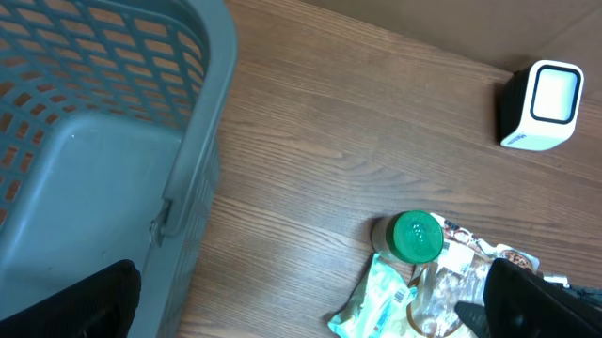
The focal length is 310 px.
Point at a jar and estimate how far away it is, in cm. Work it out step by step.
Position in the image: (406, 233)
Opposite edges: (407, 211), (407, 262)
Apparent span = 262 − 211 = 51 px
Real span ≈ 6.1 cm
Distance from the camera = focal length × real span / apparent span = 310 × 6.1 / 51 = 37.1 cm
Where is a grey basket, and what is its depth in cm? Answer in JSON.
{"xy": [118, 69], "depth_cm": 31.1}
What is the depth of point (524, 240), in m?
0.479
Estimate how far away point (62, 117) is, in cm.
40.3
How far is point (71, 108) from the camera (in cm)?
40.2
